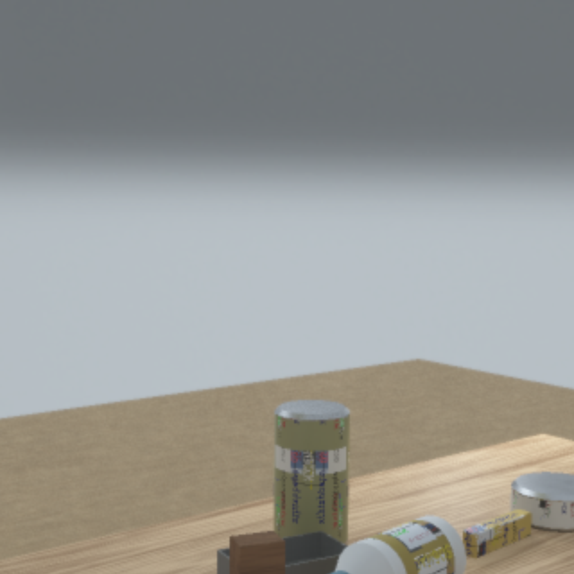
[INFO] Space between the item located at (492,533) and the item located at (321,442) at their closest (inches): 4.0
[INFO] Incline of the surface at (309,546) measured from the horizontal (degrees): 89
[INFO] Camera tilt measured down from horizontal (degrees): 6
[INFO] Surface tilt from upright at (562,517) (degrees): 0
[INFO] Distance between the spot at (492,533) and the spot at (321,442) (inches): 6.7
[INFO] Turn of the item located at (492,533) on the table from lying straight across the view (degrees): 44
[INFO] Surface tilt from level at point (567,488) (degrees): 1
